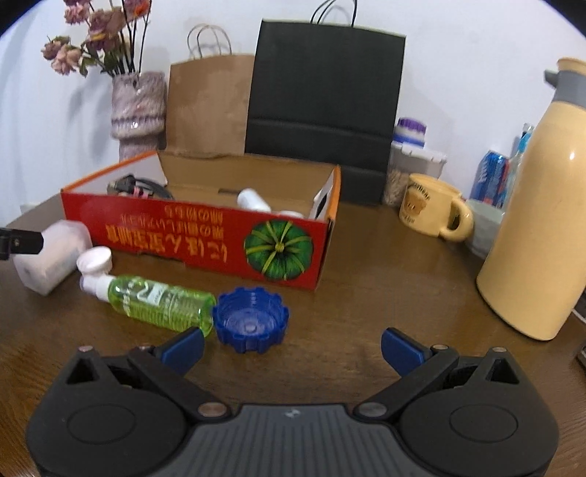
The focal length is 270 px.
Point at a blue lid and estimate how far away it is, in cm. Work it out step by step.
Location: (251, 319)
Edge pixels: (213, 320), (288, 320)
Apparent size = 288 − 213 = 75 px
Physical size ≈ 5.2 cm
Depth = focal length × physical size / apparent size = 270 × 5.2 / 75 = 18.7 cm
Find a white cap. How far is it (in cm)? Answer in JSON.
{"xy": [95, 259], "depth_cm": 22.6}
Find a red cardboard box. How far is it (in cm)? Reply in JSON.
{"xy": [198, 235], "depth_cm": 23.8}
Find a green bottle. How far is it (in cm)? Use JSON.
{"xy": [161, 305], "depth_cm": 17.3}
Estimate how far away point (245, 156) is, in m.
0.419
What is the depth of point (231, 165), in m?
0.430
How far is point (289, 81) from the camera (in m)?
0.393
